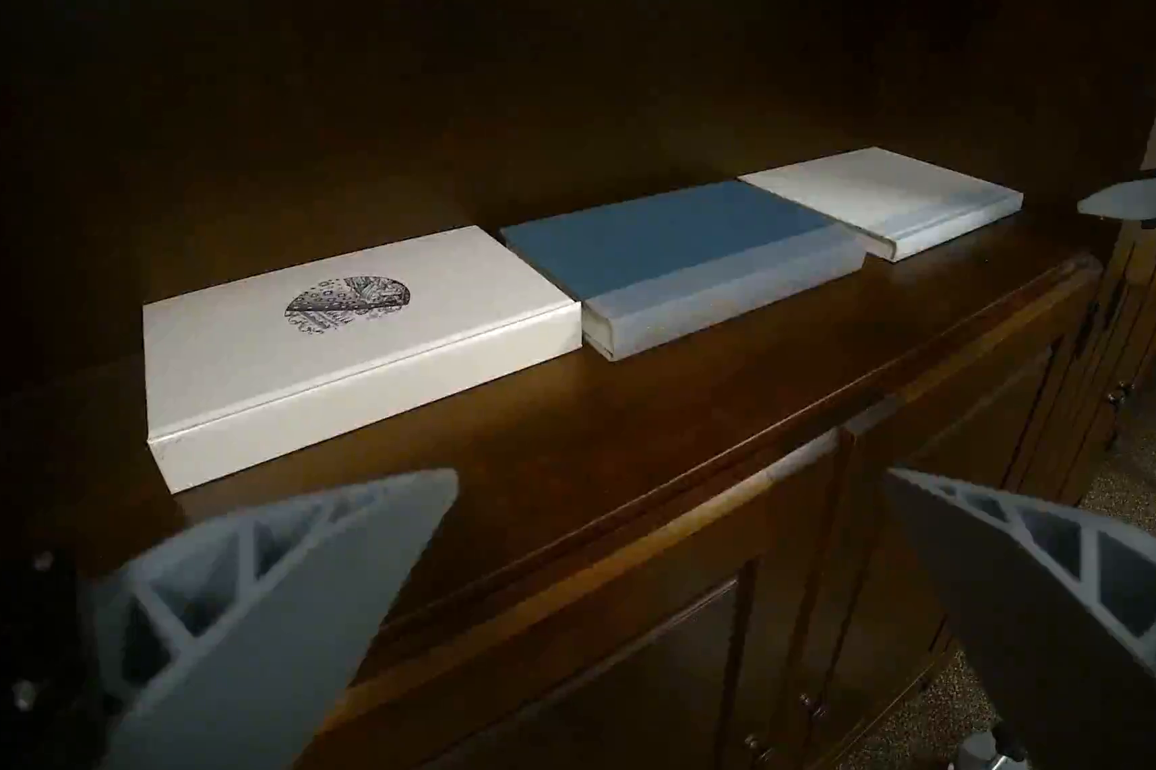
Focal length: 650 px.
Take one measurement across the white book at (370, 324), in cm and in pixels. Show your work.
Actual size ≈ 23.1 cm
Opposite edges: (147, 403), (532, 268)
Size in pixels = √((532 − 147)² + (403 − 268)²) = 408 px
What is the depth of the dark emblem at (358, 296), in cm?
37.8
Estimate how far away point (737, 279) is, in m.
0.44
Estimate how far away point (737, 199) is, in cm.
57.0
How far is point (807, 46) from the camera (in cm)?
65.3
